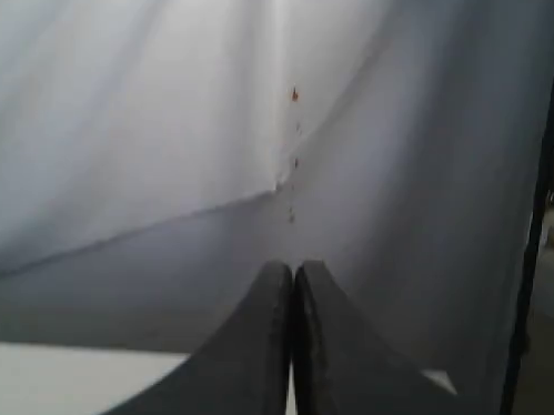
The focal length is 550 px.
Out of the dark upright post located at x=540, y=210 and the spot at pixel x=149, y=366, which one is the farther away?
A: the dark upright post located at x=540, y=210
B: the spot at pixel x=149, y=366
A
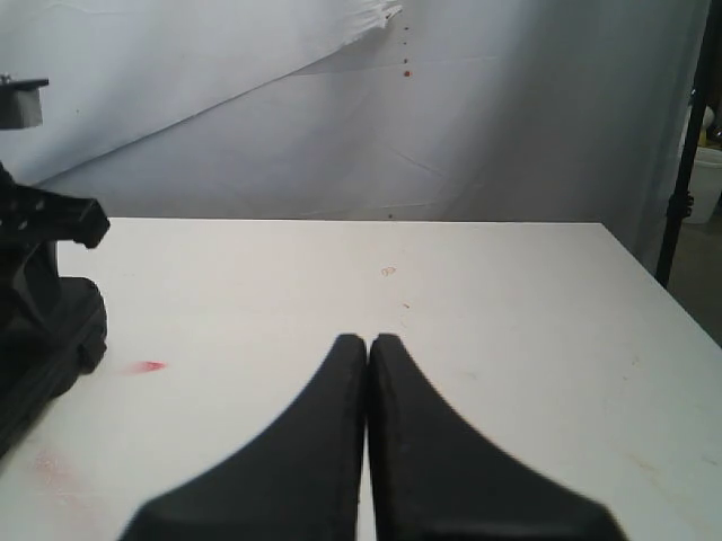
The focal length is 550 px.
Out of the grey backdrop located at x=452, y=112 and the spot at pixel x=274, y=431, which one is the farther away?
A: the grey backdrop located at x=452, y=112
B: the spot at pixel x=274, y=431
A
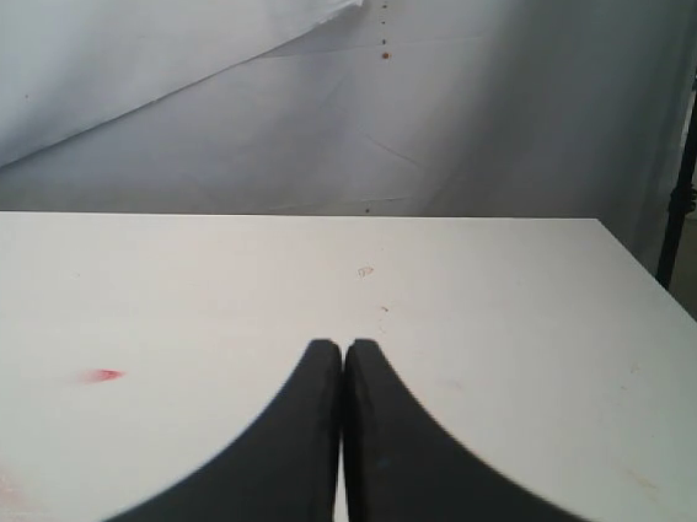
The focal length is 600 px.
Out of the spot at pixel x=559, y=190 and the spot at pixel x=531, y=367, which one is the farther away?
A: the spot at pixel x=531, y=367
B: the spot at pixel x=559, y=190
B
